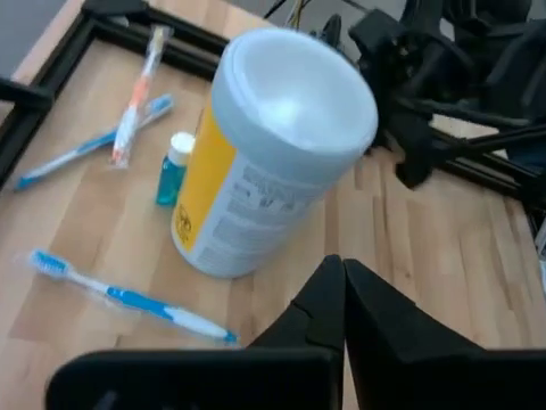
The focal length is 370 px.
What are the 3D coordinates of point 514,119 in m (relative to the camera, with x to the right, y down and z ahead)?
(0.196, -0.070, 0.280)

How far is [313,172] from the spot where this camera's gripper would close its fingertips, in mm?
115

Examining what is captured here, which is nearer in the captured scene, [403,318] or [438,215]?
[403,318]

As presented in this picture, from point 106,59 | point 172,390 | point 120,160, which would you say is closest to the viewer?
point 172,390

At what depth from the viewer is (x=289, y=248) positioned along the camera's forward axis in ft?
1.36

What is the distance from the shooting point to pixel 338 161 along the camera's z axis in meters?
0.21

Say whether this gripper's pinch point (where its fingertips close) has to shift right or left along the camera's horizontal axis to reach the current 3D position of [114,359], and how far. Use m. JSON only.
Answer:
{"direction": "left", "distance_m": 0.036}

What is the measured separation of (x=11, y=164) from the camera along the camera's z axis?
350 mm

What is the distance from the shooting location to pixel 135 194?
1.251 feet

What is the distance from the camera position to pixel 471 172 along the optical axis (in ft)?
1.95

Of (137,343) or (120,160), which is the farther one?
(120,160)

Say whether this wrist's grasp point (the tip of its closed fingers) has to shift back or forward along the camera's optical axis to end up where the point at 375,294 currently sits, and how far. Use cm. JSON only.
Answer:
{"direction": "back", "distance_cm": 2.9}

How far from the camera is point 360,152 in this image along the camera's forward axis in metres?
0.22

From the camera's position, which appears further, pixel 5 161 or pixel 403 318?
pixel 5 161

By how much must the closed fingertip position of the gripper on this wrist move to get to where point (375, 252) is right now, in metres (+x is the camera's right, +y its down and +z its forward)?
(0.110, 0.040, 0.349)

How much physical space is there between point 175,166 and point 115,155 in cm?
9.1

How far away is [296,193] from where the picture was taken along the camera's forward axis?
9.23 inches

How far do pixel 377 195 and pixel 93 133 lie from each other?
0.35 meters

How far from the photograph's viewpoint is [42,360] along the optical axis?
0.29 meters

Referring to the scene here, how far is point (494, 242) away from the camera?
0.55 m

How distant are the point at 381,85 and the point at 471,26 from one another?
3.70 inches

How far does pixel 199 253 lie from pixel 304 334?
285 millimetres

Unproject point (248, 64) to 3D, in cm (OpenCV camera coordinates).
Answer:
(-1.4, -8.1, 21.6)

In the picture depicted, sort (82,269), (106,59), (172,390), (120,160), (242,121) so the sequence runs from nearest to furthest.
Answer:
(172,390)
(242,121)
(82,269)
(120,160)
(106,59)

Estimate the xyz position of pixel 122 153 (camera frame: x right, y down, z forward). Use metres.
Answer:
(-0.150, -0.052, 0.385)

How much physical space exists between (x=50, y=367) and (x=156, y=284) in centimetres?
9.7

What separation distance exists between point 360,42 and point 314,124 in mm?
156
